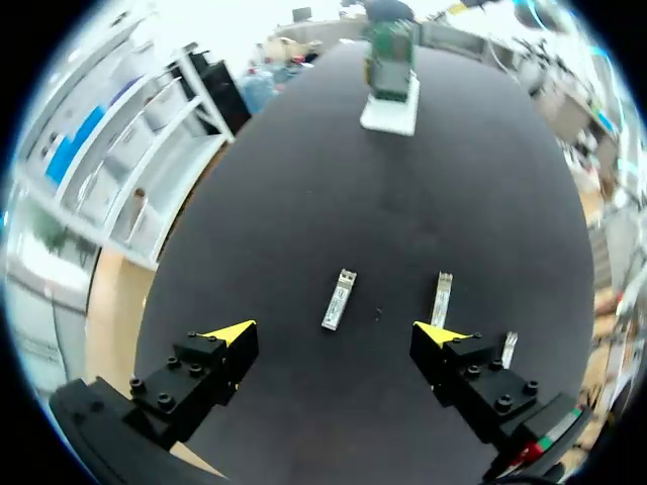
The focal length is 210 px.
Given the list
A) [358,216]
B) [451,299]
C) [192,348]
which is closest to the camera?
[192,348]

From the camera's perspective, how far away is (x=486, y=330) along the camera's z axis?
6.15 inches

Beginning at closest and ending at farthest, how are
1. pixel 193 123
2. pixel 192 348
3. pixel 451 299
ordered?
pixel 192 348, pixel 451 299, pixel 193 123

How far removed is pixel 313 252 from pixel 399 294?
0.094 metres

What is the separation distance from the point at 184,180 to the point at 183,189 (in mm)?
89

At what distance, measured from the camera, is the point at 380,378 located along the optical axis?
157 millimetres

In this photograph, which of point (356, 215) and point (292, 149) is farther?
point (292, 149)

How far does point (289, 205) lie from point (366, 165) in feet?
0.355

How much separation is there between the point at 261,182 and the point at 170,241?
0.555ft

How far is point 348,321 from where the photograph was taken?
18.3 centimetres

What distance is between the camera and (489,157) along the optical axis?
236 mm

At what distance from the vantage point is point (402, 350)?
16.5cm

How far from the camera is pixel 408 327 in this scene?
0.567 ft

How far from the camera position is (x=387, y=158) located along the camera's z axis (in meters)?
0.253

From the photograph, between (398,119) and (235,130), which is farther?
(235,130)

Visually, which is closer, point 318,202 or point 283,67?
point 318,202

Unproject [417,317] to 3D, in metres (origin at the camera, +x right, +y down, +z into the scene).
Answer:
(0.076, 0.064, 0.175)

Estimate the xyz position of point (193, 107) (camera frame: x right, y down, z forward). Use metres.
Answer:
(-0.921, -0.919, 0.945)

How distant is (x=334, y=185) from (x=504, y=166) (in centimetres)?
26.4

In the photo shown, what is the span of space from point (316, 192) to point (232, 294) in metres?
0.151

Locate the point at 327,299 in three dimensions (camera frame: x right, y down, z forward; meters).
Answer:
(-0.006, 0.049, 0.194)

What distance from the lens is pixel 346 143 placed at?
27.3cm

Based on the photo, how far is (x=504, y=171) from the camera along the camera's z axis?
0.731 ft
